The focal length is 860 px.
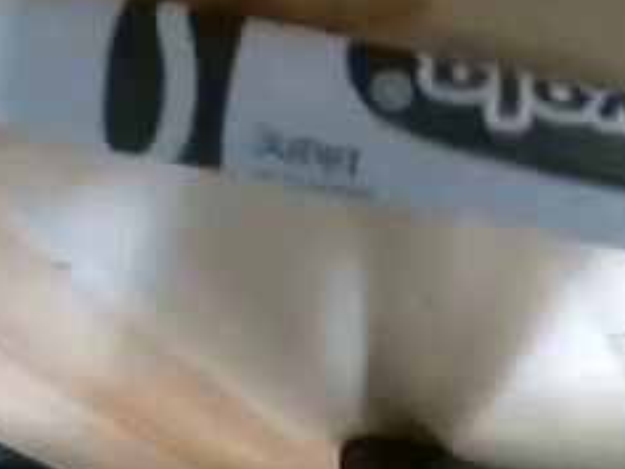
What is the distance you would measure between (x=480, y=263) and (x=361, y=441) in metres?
0.039

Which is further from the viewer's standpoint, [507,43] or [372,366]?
[372,366]

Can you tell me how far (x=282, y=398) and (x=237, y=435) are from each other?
1.6 centimetres

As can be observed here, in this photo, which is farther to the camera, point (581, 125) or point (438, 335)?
point (438, 335)

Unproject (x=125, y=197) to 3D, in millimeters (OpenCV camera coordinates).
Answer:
(-15, -3, 71)

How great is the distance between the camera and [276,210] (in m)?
0.069

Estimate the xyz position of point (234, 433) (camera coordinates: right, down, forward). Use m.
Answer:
(-0.010, 0.026, 0.112)

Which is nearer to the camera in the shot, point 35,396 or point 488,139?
point 488,139

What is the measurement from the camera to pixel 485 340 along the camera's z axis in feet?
0.264

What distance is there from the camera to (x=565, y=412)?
0.091 metres

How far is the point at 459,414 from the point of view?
9.5 cm

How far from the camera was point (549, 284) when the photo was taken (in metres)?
0.071

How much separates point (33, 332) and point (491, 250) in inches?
2.13

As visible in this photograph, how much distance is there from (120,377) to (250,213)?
0.138 feet

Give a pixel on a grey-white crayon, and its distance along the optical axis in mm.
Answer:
[541, 125], 53 mm

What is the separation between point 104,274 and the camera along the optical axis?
0.268 feet

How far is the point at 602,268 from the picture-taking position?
68 mm

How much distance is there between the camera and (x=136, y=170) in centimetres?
6.8
